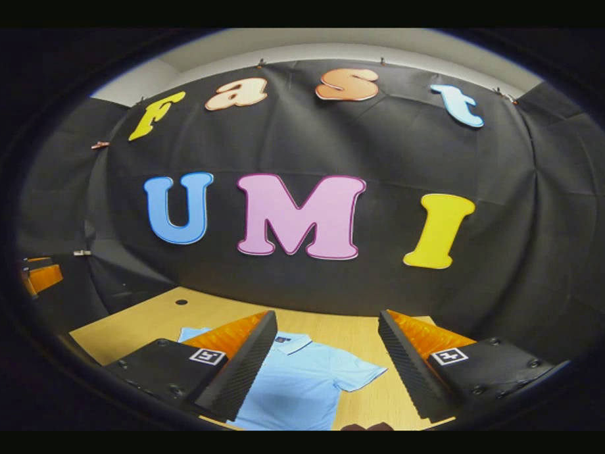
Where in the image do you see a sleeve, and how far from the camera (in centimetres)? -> (360, 376), 42.7cm
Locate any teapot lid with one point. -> I can't tell, because I don't see any teapot lid.
